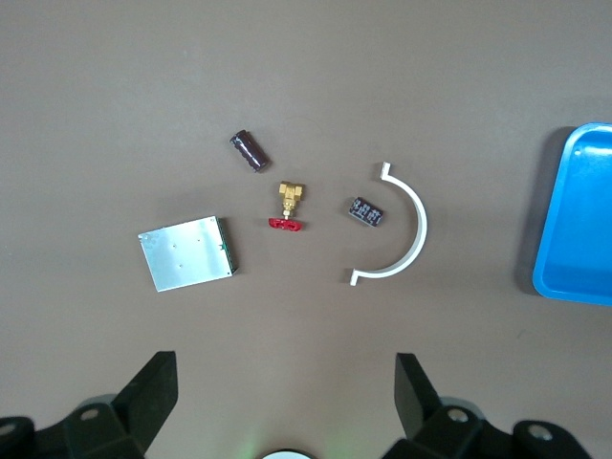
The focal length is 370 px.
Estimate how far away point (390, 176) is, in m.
0.554
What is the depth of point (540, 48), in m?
0.530
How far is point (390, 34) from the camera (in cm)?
53.7
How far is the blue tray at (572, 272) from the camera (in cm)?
55.6
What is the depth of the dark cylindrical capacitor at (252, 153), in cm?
54.6
